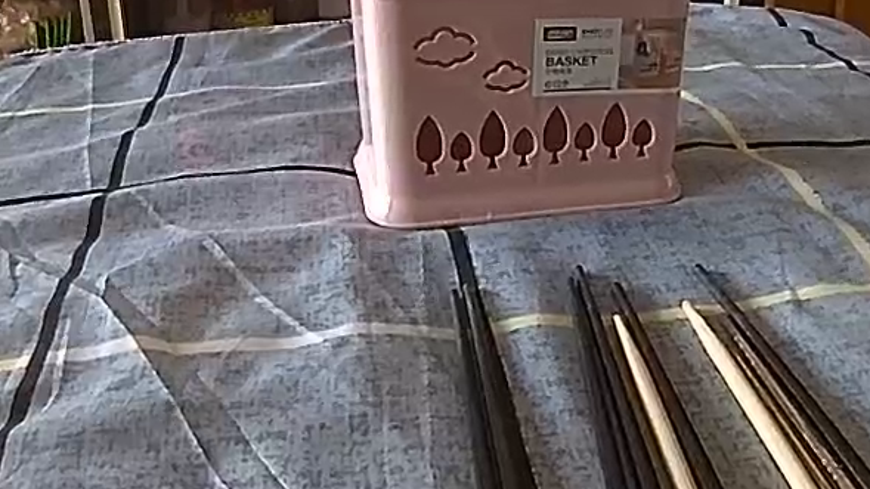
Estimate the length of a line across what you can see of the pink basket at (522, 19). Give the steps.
Physical size ≈ 14.0 cm
Opposite edges: (358, 59), (682, 42)
Size in the image = sqrt((682 - 358)^2 + (59 - 42)^2) = 324 px
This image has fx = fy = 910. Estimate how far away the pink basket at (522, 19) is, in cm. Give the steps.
Distance from the camera = focal length * physical size / size in the image = 910 * 14.0 / 324 = 39.3 cm
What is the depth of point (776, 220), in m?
0.381
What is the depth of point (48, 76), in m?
0.620
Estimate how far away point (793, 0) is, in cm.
151.7
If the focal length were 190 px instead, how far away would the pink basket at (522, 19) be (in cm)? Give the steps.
Distance from the camera = focal length * physical size / size in the image = 190 * 14.0 / 324 = 8.2 cm
